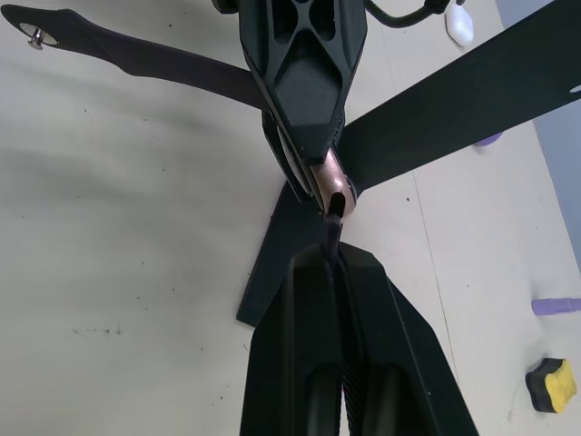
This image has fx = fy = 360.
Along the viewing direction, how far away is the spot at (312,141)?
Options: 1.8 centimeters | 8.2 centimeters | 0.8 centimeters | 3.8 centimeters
8.2 centimeters

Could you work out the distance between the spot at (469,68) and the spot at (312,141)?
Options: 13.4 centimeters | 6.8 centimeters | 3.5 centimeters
13.4 centimeters

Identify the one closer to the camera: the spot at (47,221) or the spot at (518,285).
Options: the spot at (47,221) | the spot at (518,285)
the spot at (47,221)

